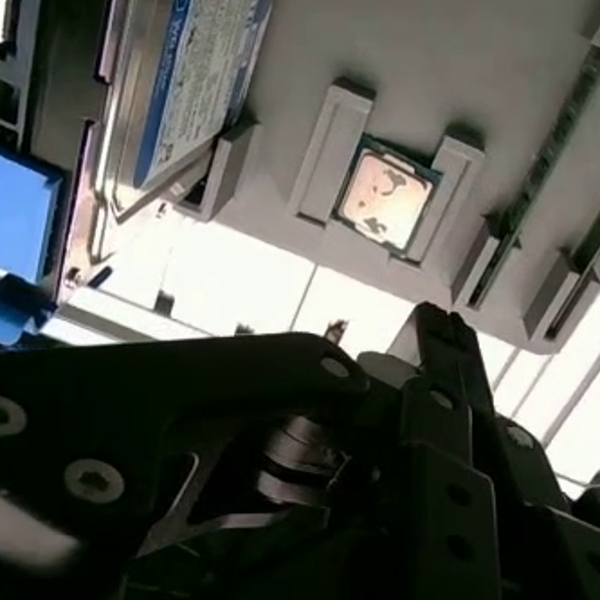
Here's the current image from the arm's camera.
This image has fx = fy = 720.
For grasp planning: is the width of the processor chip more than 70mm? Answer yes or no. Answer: No
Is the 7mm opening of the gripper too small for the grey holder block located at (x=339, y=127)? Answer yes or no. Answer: Yes
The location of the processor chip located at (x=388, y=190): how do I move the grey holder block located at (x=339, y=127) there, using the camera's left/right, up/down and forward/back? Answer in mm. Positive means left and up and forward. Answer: (-19, -22, +11)
